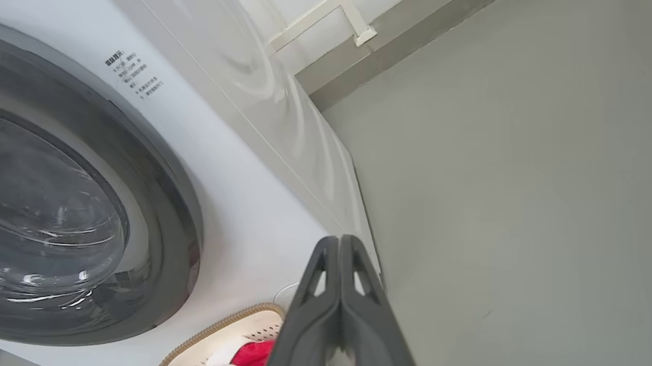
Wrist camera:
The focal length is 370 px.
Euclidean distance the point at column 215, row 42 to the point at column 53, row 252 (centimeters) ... 38
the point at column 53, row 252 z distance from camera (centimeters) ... 53
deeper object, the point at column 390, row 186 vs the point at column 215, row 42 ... point at column 390, row 186
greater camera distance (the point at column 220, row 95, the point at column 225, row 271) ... point at column 225, row 271
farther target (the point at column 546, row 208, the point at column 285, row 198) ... point at column 546, row 208
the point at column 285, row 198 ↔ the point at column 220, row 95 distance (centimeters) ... 14
